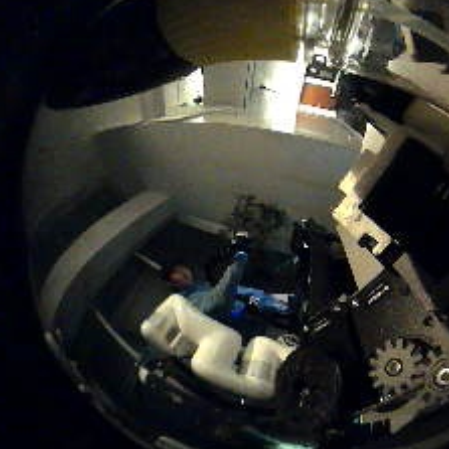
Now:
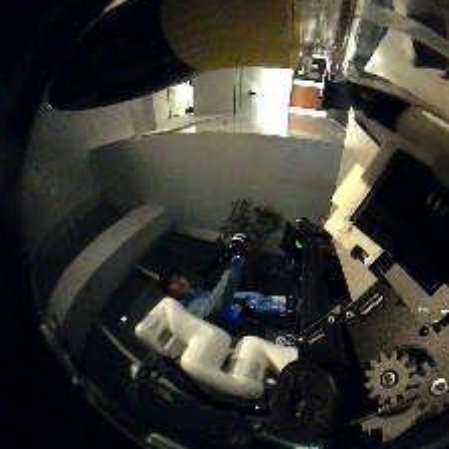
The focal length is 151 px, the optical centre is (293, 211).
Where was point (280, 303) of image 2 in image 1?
[281, 301]
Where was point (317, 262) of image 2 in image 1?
[321, 262]
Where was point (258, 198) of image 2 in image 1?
[263, 193]
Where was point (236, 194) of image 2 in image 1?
[241, 188]
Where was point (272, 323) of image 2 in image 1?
[274, 321]
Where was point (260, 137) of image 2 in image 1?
[269, 133]
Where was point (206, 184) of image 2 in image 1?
[211, 175]
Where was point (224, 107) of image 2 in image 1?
[234, 99]
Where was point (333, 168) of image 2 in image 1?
[341, 168]
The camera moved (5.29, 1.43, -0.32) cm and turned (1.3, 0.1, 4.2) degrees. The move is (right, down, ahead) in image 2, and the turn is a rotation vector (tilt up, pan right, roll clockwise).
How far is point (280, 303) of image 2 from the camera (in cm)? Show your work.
Same point in image 1: (281, 301)
Lens distortion: too large to triangulate
Depth: about 87.3 cm
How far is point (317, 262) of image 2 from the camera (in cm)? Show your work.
Same point in image 1: (321, 262)
Lens distortion: small
Corrected for the turn = (321, 262) rotated by (-1.3, -0.1, -4.2) degrees = (325, 264)
Shift in x = 325 - 317 = 8 px, too small to triangulate
Depth: about 74.3 cm
